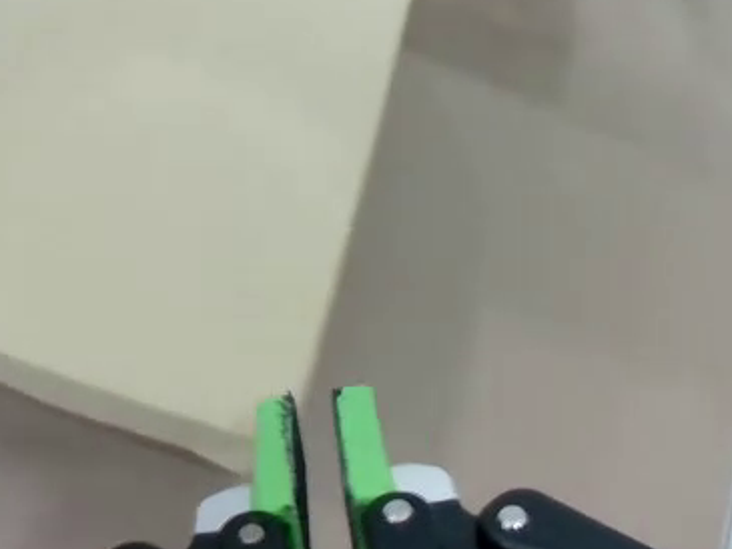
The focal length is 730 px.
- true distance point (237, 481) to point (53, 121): 21 cm.
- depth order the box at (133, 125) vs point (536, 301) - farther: Point (536, 301).
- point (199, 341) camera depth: 28 cm.
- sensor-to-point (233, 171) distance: 30 cm.
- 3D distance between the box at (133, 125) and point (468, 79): 28 cm.
